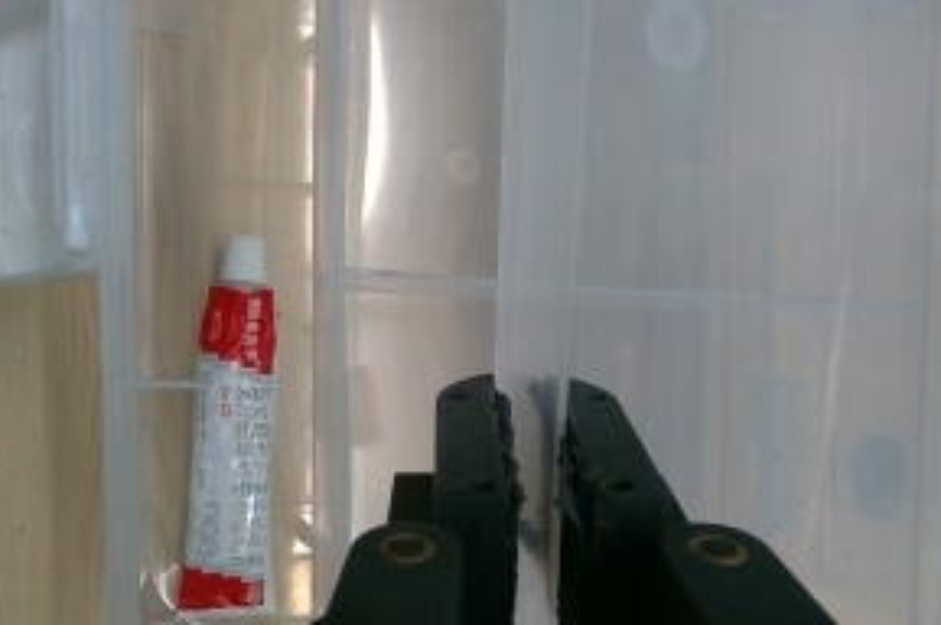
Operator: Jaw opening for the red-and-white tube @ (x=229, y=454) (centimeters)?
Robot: About 2.7 cm
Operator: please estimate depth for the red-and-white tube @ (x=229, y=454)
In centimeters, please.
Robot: About 24.3 cm
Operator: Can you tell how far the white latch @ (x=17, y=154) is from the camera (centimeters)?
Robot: About 17.9 cm
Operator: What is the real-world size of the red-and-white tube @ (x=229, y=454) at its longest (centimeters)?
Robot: About 13.0 cm
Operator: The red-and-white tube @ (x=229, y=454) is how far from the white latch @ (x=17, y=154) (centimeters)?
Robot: About 10.9 cm
